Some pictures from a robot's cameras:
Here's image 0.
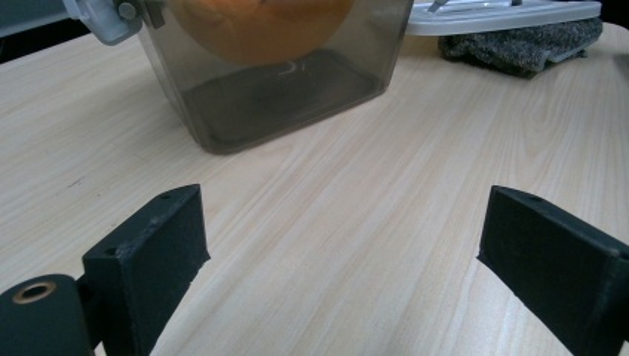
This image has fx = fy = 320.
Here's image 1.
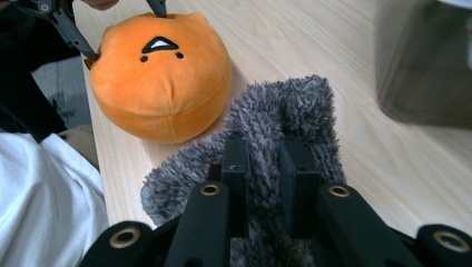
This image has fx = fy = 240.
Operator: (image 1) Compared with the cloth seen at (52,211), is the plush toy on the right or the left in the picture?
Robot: right
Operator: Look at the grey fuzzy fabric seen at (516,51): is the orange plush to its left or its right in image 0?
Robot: left
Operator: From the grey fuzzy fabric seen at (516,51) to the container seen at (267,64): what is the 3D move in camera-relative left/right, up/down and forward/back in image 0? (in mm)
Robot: left 239, down 52, back 106
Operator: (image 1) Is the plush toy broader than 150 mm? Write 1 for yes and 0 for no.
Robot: 0
